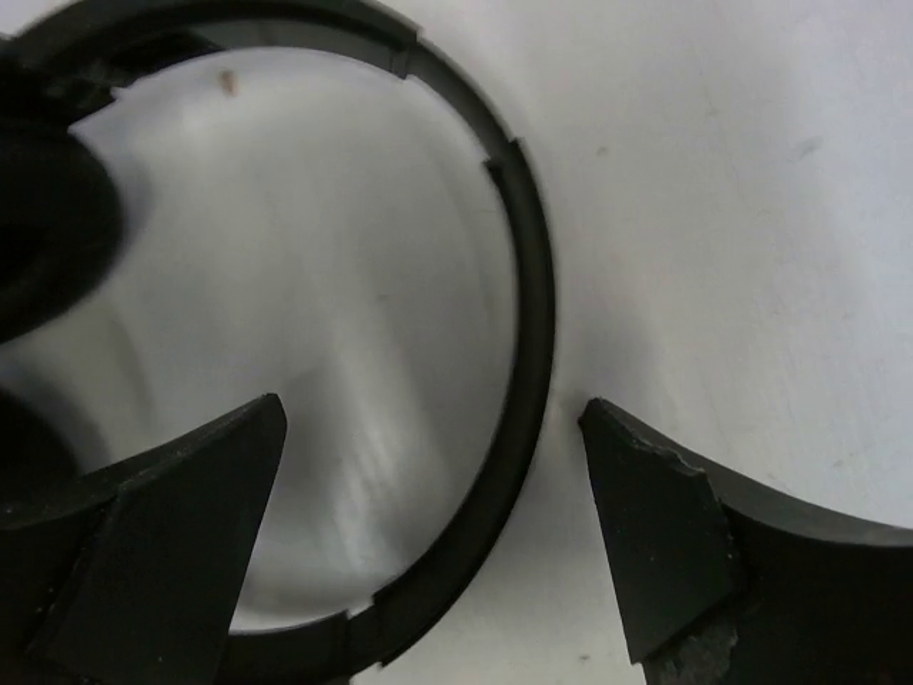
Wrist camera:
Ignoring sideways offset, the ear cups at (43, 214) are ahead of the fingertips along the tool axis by 1 in.
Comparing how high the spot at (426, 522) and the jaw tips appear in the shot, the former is lower.
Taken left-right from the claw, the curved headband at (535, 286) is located 1 in to the right.
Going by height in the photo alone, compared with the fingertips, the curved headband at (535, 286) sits higher.
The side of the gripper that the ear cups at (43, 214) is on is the left.
